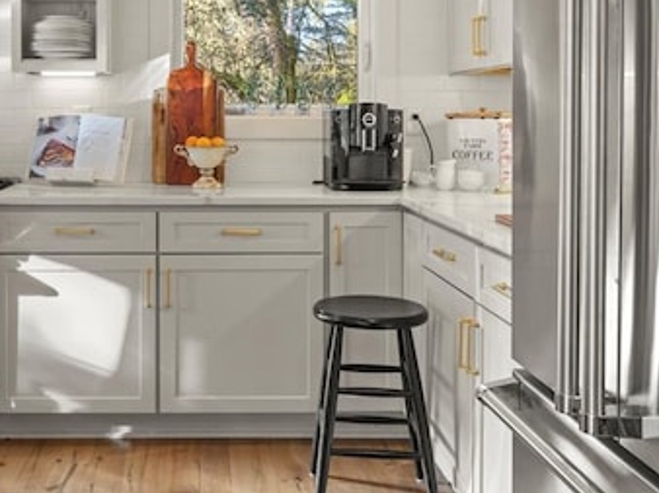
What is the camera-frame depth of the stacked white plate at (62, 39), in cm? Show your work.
Edges: (31, 37), (93, 37)
True size parallel to the image plane ≈ 24.5 cm
Size in the image = 93 - 31 = 62 px
Focal length ≈ 910 px
Distance from the camera = focal length · true size / size in the image = 910 · 24.5 / 62 = 359.6 cm
